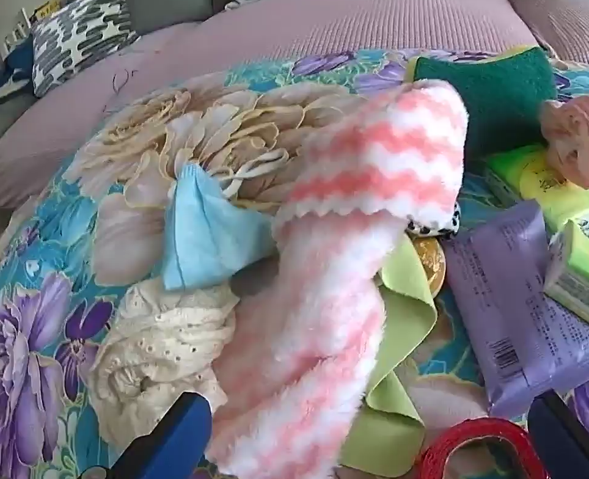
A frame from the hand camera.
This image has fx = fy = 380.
1. Pixel (525, 160) and pixel (75, 126): which one is nearer to the camera?
Pixel (525, 160)
2. Pixel (167, 48) is how far from pixel (525, 160)?
0.732 m
3. How far would I have to move to get from pixel (544, 475) to pixel (75, 126) in a straight line?
0.891 m
4. Need depth of pixel (167, 48) from the camera.
0.680 m
